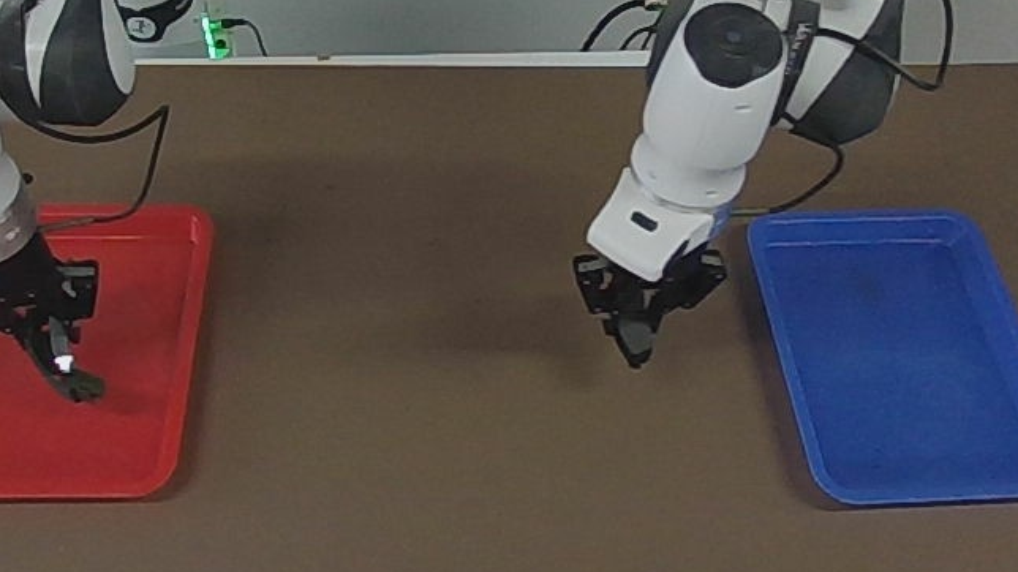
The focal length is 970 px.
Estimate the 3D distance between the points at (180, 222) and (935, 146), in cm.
89.2
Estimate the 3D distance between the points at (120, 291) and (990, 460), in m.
0.895
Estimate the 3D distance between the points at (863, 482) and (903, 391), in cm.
12.0
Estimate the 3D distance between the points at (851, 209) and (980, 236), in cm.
14.2
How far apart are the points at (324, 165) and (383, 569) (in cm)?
48.2
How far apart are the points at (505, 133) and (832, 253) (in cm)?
39.9
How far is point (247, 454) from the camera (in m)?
0.931
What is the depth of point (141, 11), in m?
1.274
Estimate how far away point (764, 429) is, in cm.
95.8
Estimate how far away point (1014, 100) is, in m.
1.229
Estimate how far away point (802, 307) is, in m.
1.035
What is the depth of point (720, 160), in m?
0.692
